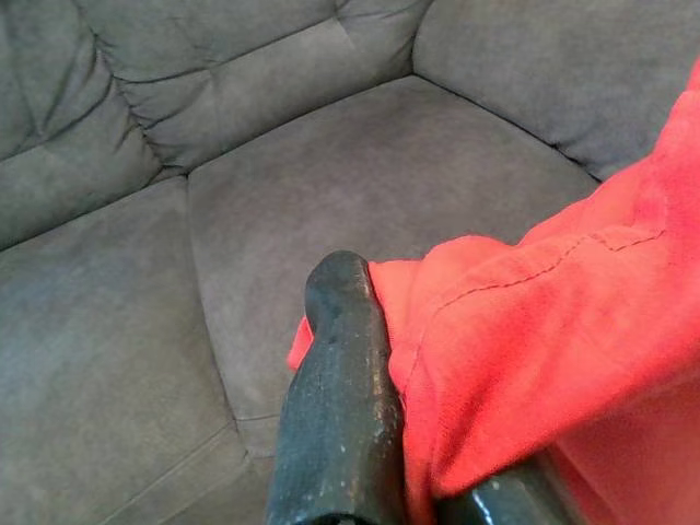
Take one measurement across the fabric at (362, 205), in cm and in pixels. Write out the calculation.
Real size: about 46.1 cm
Endpoints: (210, 331), (480, 109)
Size in pixels = sqrt((480 - 210)^2 + (331 - 109)^2) = 350 px
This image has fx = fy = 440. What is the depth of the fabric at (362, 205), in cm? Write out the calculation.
Distance from the camera = focal length * real size / size in pixels = 440 * 46.1 / 350 = 58.0 cm
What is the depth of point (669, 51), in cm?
42.9
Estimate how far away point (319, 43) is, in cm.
72.2
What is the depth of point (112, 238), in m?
0.64
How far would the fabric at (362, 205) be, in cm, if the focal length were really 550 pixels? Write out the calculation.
Distance from the camera = focal length * real size / size in pixels = 550 * 46.1 / 350 = 72.4 cm
